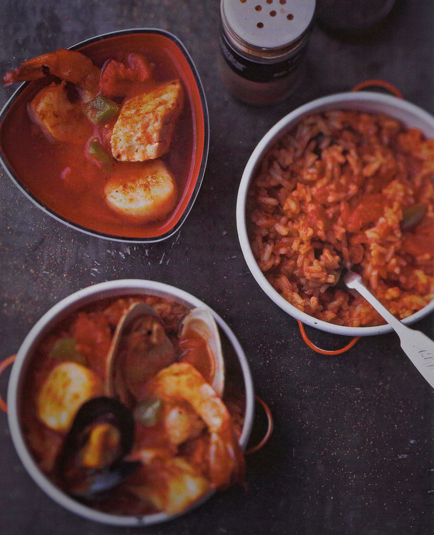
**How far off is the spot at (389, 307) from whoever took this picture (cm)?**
33.0

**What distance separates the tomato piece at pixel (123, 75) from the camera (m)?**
0.305

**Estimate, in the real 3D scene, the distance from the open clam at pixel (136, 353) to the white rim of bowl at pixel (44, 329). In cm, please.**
5.5

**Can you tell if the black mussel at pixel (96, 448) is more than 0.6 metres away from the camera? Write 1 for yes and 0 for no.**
0

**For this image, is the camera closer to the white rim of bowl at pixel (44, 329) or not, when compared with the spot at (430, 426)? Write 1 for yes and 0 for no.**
1

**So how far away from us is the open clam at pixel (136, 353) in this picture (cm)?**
28.7

